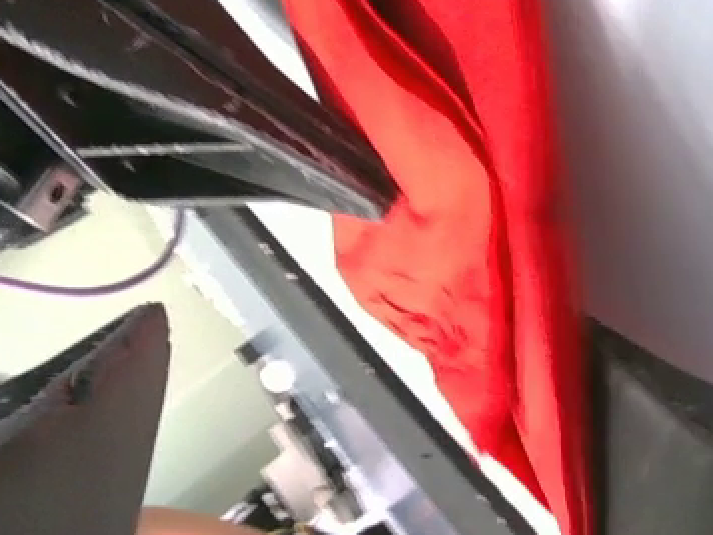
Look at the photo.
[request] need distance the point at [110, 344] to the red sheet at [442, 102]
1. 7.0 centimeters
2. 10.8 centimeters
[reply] 1. 7.0 centimeters
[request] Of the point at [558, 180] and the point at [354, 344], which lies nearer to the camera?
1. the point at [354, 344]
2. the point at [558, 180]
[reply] 2. the point at [558, 180]
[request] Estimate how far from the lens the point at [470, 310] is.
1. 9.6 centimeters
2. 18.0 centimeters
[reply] 2. 18.0 centimeters
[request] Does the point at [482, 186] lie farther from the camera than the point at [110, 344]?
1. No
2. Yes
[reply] 2. Yes
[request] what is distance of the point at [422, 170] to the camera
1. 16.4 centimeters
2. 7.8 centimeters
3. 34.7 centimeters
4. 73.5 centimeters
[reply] 1. 16.4 centimeters
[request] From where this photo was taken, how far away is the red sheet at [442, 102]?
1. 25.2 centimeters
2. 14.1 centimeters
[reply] 2. 14.1 centimeters
